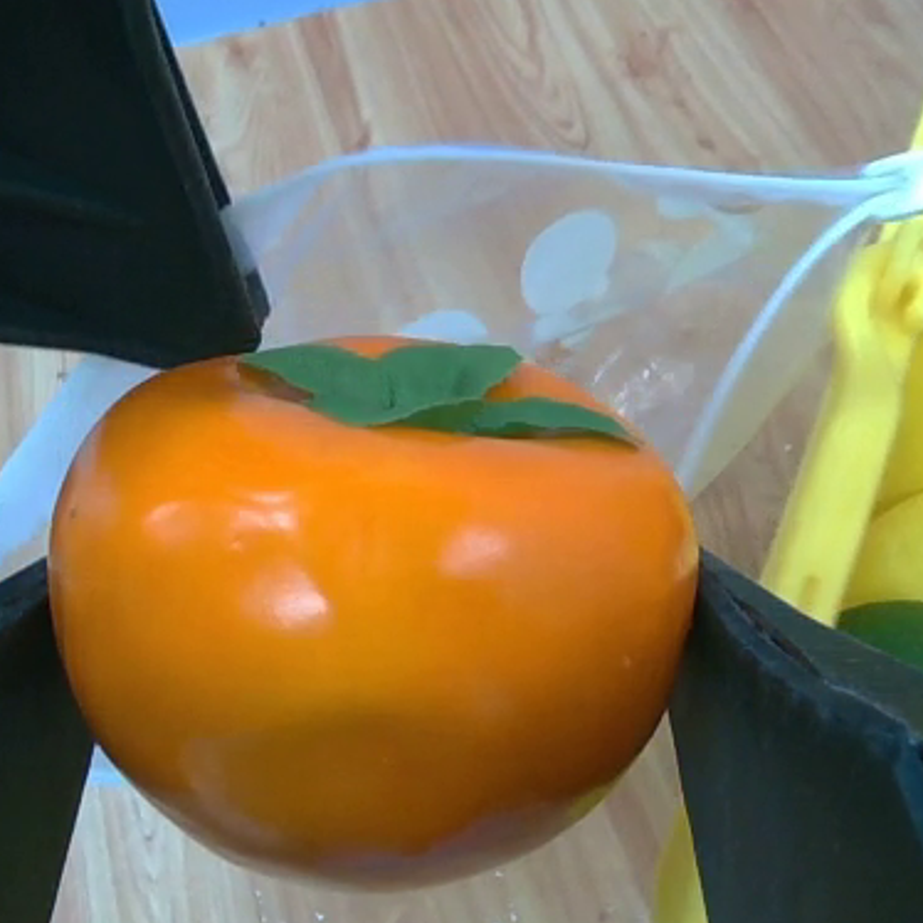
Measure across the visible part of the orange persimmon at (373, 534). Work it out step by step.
Physical size: about 6.3 cm
Edge pixels: (373, 339), (373, 884)
Size in pixels = 884 - 339 = 545 px
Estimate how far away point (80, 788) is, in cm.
12.9
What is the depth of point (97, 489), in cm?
10.4
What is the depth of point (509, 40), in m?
0.57
